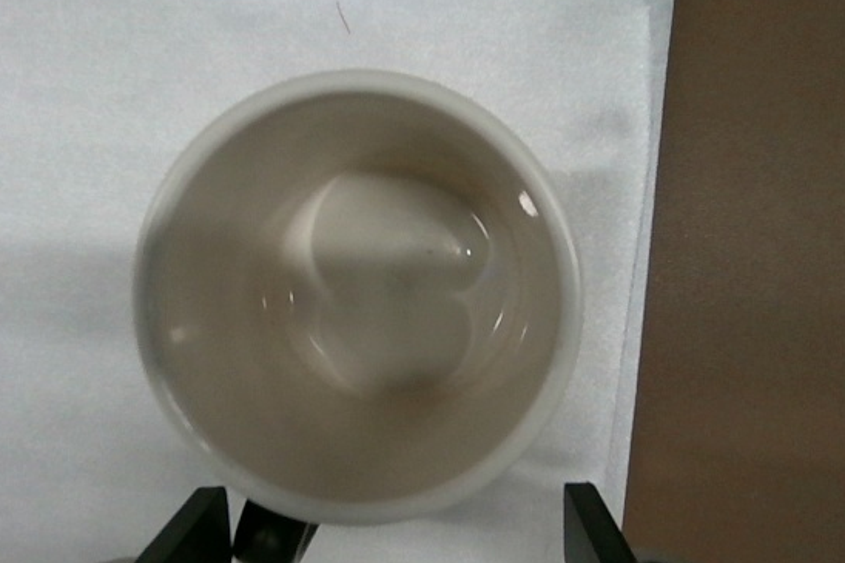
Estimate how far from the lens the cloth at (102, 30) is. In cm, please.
approx. 20.8 cm

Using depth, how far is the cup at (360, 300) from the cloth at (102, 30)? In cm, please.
approx. 13.3 cm

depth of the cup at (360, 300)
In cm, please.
approx. 19.7 cm

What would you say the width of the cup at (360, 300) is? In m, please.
approx. 0.125 m

